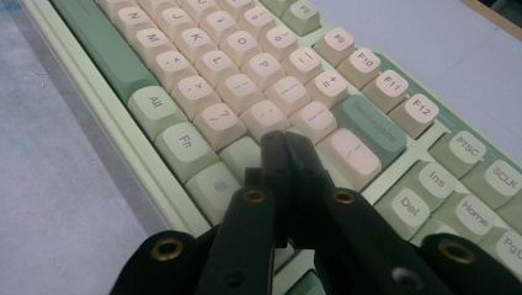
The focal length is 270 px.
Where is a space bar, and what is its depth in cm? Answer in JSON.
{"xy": [126, 73], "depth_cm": 11.9}
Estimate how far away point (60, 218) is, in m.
0.11
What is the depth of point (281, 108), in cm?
12.7
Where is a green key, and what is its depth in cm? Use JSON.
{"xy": [360, 117], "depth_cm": 12.6}
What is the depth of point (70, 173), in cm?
11.9
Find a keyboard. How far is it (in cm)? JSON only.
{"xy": [200, 74], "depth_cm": 13.2}
